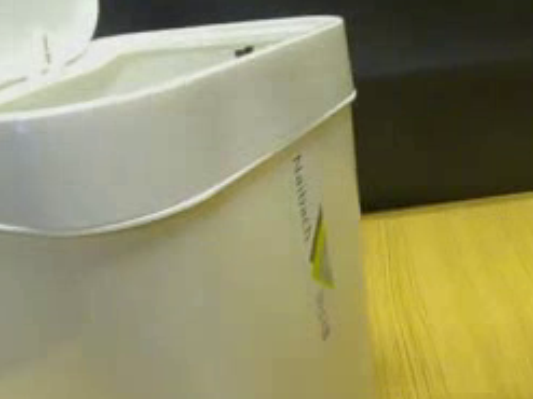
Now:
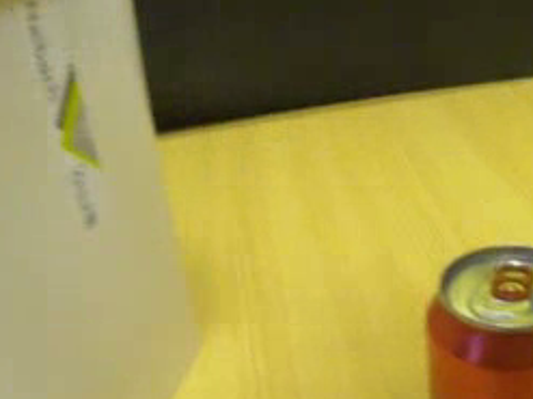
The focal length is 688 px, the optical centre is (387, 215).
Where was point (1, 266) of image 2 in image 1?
[261, 374]
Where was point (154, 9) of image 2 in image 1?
hidden
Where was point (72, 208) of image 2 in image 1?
[310, 321]
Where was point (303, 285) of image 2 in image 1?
[465, 372]
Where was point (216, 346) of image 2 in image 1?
out of view
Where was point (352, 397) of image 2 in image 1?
out of view
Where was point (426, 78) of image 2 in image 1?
out of view
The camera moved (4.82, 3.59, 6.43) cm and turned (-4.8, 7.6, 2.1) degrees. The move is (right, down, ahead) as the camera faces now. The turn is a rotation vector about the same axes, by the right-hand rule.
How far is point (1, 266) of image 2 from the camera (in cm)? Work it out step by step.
Same point in image 1: (261, 374)
Lens distortion: too large to triangulate
Depth ~ 21.8 cm
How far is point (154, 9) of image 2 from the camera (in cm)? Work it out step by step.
Same point in image 1: hidden, so can't triangulate
Depth ~ 54.8 cm
